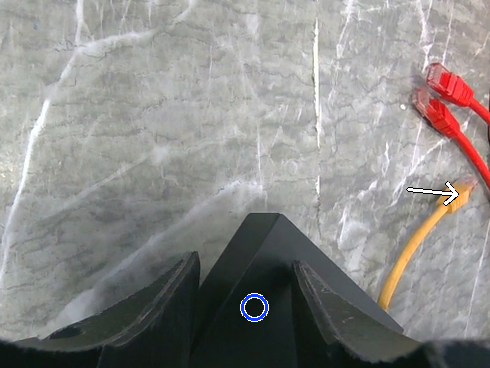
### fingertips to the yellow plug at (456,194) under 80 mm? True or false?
False.

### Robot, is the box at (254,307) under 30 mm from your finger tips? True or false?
True.

